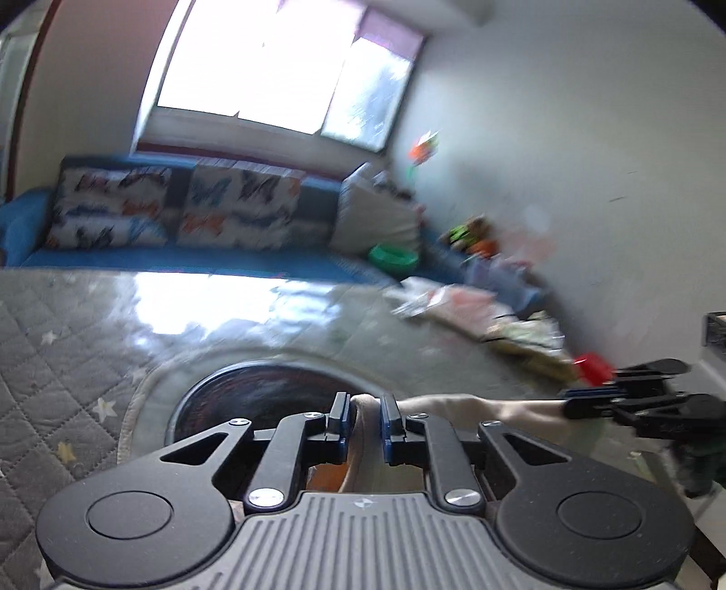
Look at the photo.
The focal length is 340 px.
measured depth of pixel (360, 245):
2.01 m.
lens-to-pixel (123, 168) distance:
1.26 m.
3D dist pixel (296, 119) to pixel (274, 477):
2.90 m.
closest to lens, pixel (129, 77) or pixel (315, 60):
Pixel (129, 77).
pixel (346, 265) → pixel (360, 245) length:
0.25 m.
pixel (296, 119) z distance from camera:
2.38 m.
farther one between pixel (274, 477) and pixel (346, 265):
Pixel (346, 265).
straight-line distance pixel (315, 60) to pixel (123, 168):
1.81 m.
